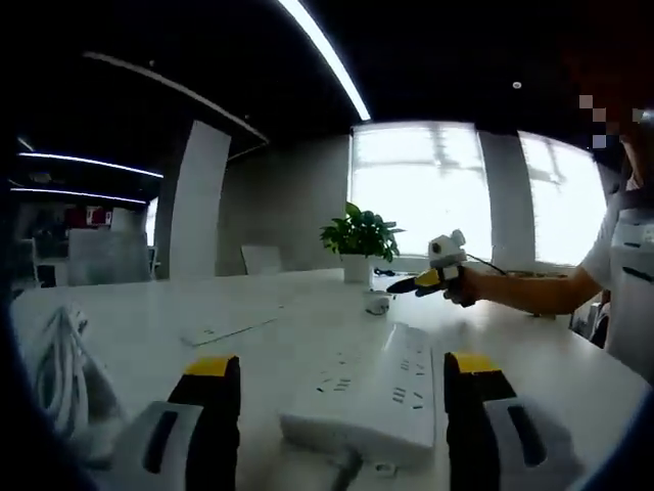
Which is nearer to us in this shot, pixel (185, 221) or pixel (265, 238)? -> pixel (185, 221)
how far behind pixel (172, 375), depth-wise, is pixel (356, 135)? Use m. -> 2.48
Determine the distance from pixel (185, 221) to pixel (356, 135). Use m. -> 2.46
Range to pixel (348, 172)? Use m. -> 2.56
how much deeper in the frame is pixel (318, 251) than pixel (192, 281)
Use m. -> 1.99
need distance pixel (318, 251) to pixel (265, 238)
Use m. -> 0.85
